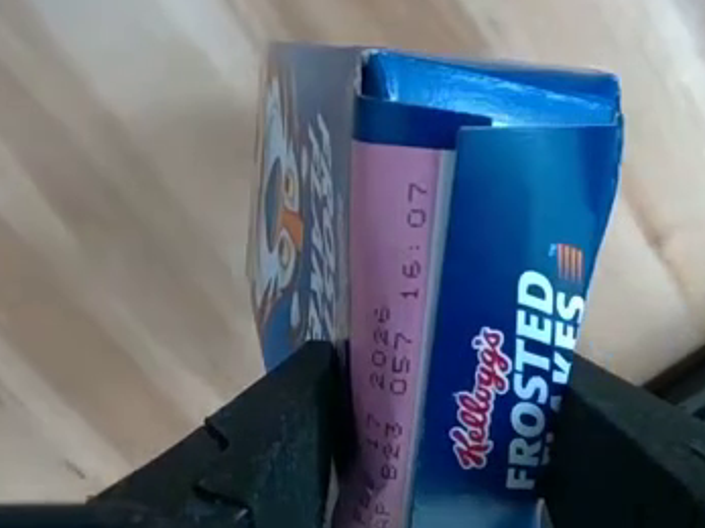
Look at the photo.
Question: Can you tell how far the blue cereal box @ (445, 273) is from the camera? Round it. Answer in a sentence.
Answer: The camera's distance to the blue cereal box @ (445, 273) comes out to 8 centimetres.

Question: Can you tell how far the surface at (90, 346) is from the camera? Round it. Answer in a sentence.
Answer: The camera's distance to the surface at (90, 346) comes out to 24 centimetres.

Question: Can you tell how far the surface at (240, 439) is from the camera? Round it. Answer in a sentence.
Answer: The camera's distance to the surface at (240, 439) comes out to 7 centimetres.

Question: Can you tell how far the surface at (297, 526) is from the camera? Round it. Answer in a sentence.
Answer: The camera's distance to the surface at (297, 526) comes out to 8 centimetres.

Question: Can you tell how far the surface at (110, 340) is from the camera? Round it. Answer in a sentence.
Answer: The camera's distance to the surface at (110, 340) comes out to 24 centimetres.

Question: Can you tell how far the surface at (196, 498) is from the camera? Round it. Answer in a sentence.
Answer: The camera's distance to the surface at (196, 498) comes out to 6 centimetres.

